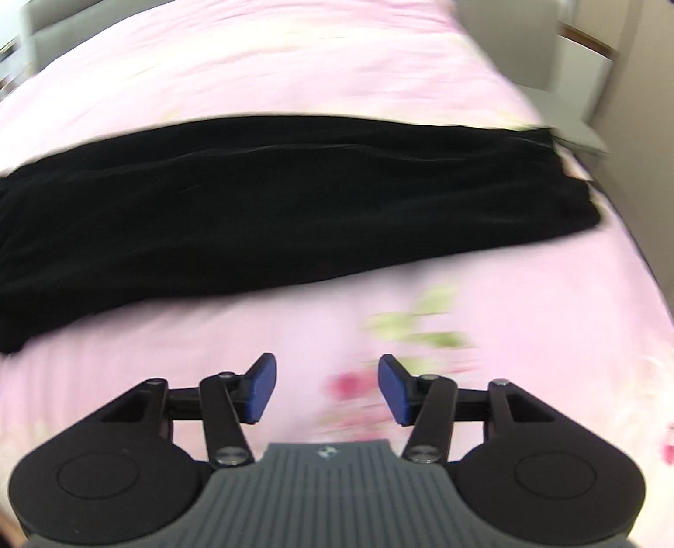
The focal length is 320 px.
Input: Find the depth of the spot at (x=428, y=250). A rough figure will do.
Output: About 10 inches
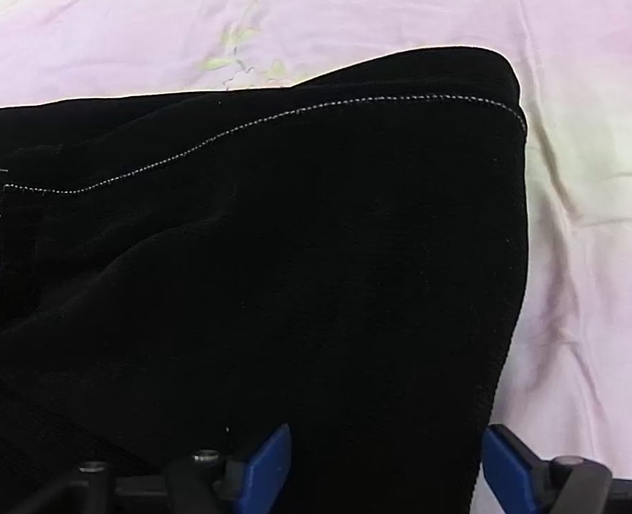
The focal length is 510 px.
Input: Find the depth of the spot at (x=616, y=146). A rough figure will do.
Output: About 9 inches
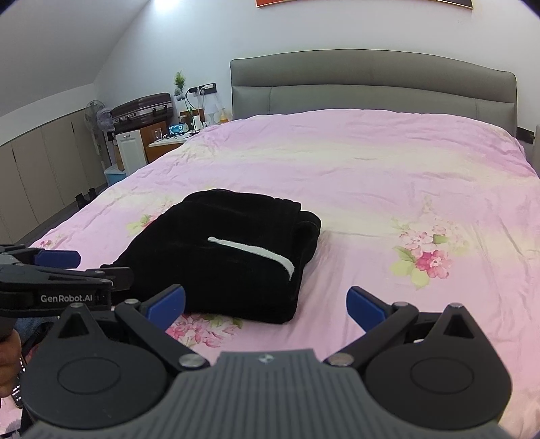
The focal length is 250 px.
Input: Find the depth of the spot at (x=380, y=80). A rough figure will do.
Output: About 46 inches
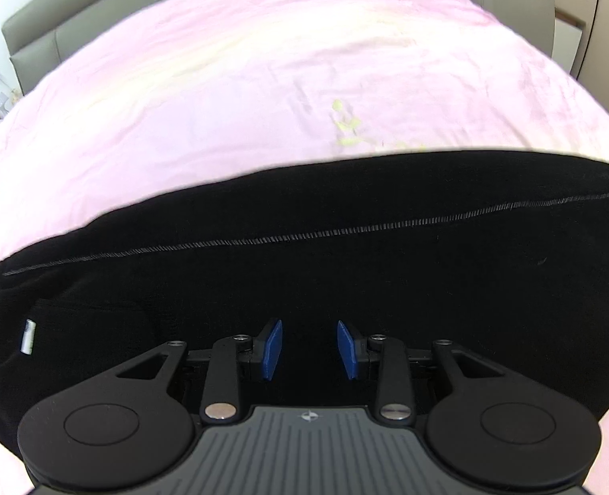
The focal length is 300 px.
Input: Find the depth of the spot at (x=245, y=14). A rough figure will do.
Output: About 20 inches
